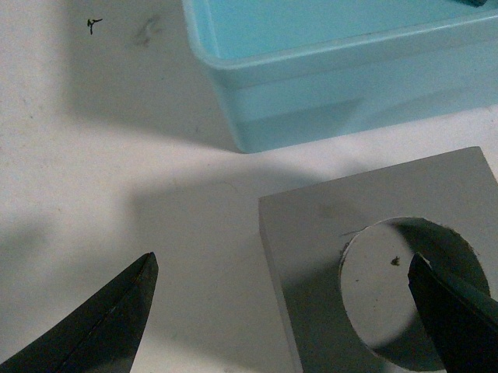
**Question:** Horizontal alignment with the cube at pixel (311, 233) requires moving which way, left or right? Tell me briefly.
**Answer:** The cube at pixel (311, 233) is positioned to the gripper's right.

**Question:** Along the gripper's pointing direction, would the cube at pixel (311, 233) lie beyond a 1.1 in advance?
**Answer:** No.

